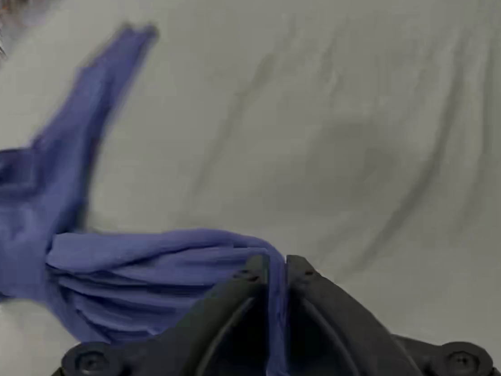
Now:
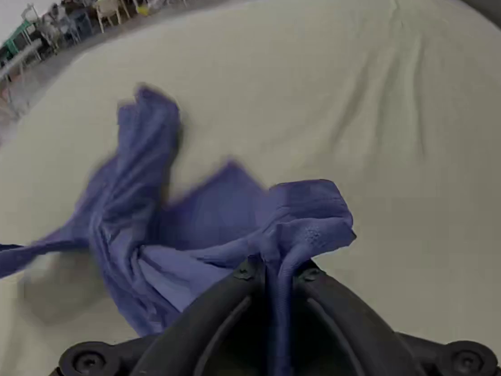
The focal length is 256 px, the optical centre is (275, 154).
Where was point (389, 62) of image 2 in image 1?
[483, 49]
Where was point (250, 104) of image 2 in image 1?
[317, 58]
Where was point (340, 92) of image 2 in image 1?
[435, 72]
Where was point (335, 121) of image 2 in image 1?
[432, 112]
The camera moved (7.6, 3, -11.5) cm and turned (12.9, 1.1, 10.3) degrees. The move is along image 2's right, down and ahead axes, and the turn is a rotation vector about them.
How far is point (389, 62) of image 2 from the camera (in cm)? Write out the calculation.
Match in image 1: (483, 49)
Lens distortion: too large to triangulate
Estimated depth ~ 46.9 cm
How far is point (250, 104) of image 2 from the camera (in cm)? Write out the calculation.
Match in image 1: (317, 58)
Lens distortion: too large to triangulate
Estimated depth ~ 45.1 cm
